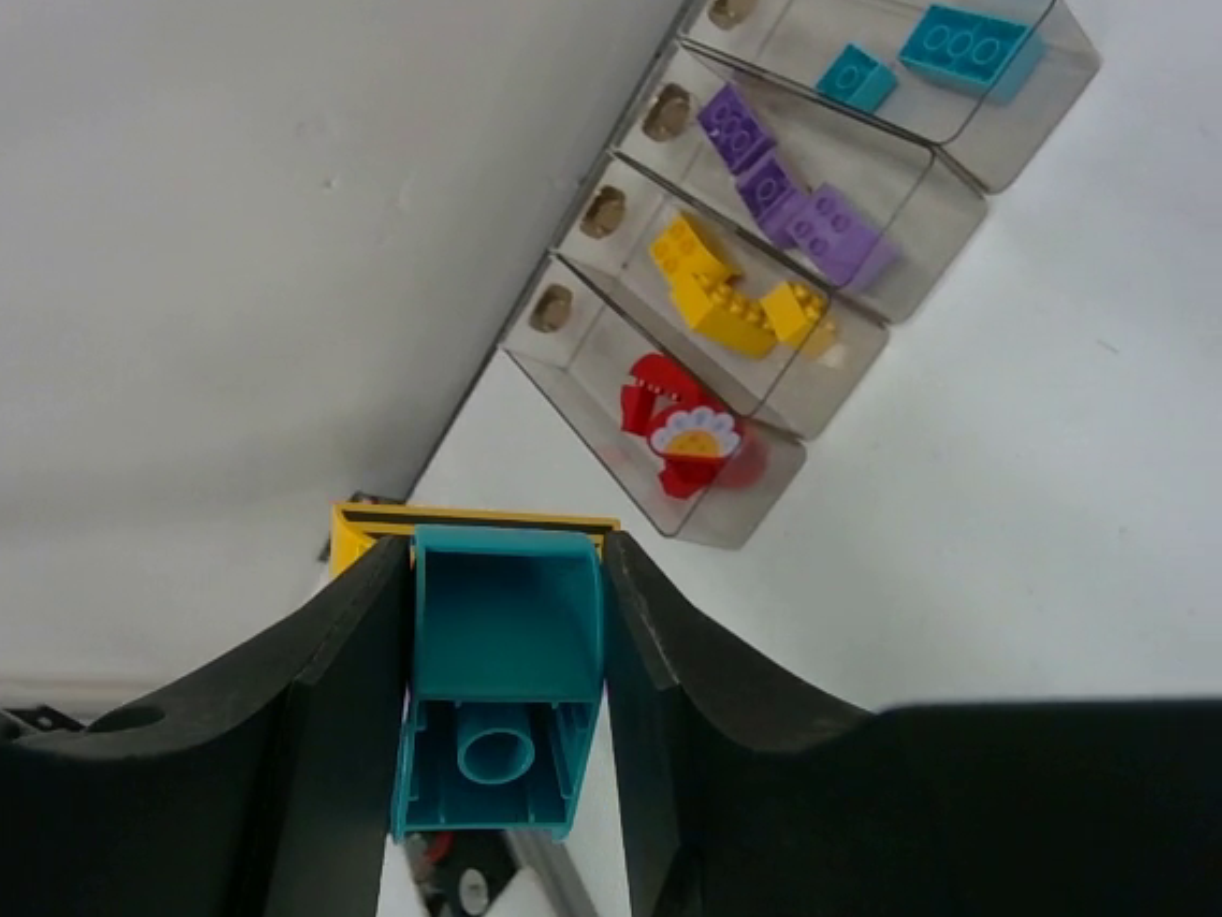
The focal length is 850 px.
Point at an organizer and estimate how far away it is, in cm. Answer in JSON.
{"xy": [608, 376], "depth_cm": 61.3}
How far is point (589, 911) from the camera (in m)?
0.522
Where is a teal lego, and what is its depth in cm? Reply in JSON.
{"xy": [503, 705], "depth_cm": 14.2}
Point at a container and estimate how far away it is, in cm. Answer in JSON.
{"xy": [913, 211], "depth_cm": 41.5}
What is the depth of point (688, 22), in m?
0.550
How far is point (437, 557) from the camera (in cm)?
14.6
